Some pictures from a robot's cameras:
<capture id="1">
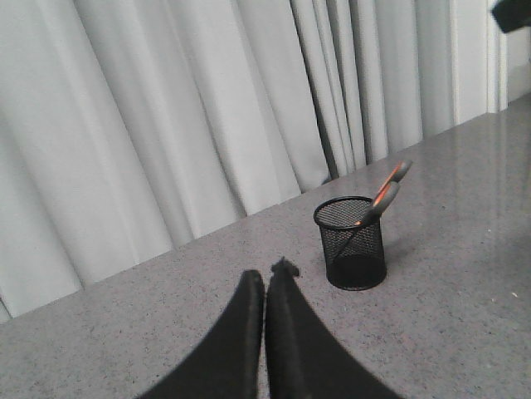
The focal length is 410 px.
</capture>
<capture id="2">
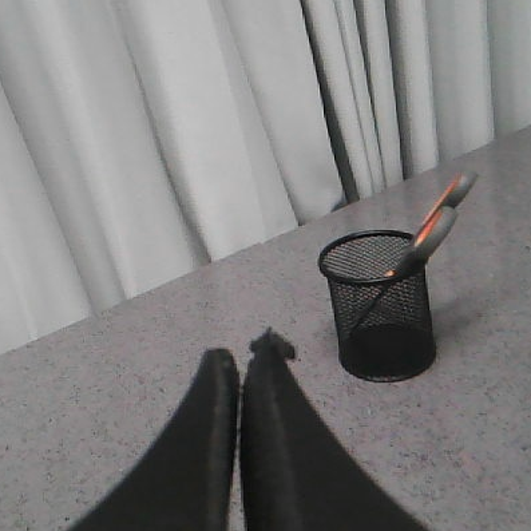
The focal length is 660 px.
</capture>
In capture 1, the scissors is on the right.
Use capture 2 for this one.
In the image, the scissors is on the right.
